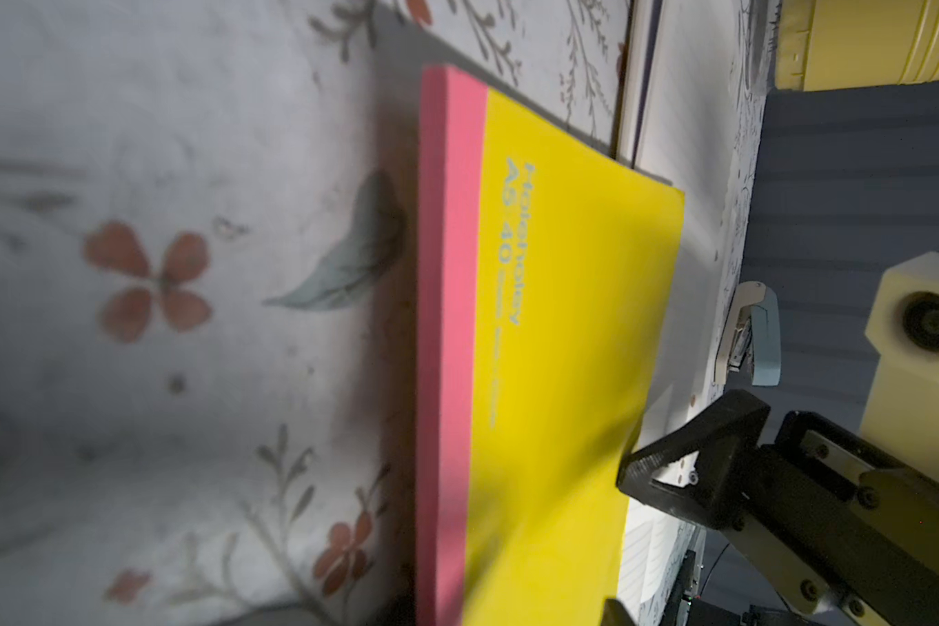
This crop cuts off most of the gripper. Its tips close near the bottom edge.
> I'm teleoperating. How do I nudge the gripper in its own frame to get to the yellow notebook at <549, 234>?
0.009 m right / 0.066 m up / 0.036 m forward
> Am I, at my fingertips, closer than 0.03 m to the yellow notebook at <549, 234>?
no
